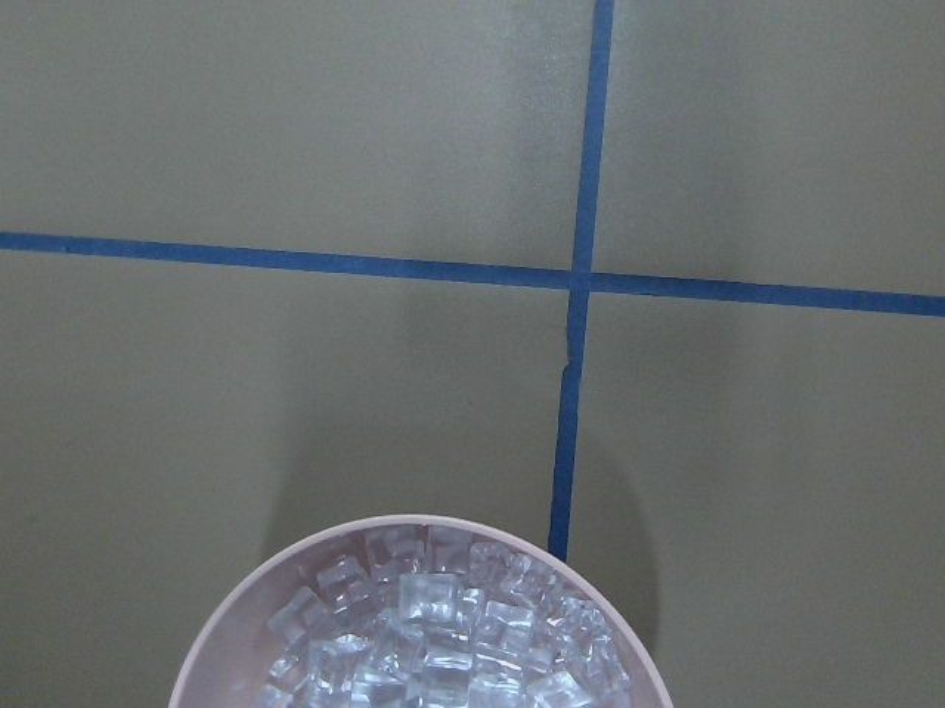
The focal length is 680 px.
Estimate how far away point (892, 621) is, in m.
0.334
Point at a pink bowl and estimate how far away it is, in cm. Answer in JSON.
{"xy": [234, 649], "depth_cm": 29.1}
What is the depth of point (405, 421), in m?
0.362
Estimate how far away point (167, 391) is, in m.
0.376
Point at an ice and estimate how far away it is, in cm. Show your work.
Location: (428, 596)
Endpoints: (401, 596), (457, 599)
Apparent size = √((457 − 401)² + (599 − 596)²) = 56 px
True size ≈ 2.4 cm
Distance = focal length × true size / apparent size = 680 × 2.4 / 56 = 29.1 cm
